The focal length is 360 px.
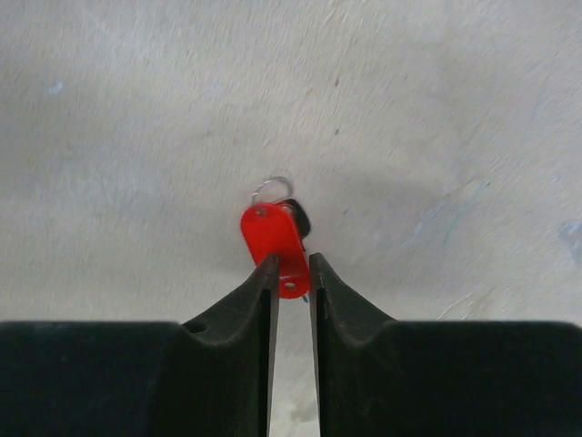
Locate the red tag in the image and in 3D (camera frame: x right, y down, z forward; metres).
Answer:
(275, 246), at (-0.009, 0.010, 0.150)

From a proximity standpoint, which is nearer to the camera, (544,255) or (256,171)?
(256,171)

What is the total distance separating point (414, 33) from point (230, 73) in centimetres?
6.7

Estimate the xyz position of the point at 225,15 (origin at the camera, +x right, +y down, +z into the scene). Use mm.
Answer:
(-24, -69, 118)

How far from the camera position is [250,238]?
15.0 centimetres

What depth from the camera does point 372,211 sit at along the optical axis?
6.00 inches

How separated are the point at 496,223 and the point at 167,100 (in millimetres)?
147

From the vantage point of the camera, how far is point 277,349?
0.179m

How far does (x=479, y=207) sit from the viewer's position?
15.6cm

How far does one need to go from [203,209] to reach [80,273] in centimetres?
6.2

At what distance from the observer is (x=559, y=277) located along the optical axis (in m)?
0.176

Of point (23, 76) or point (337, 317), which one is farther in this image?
point (23, 76)

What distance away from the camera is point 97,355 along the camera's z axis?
3.3cm

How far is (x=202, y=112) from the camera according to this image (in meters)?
0.130

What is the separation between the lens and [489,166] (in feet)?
0.487

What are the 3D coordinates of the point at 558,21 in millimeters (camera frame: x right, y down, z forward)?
(95, -73, 128)

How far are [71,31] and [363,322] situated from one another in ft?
0.422

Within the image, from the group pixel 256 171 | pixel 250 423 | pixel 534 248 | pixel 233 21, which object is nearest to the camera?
pixel 250 423
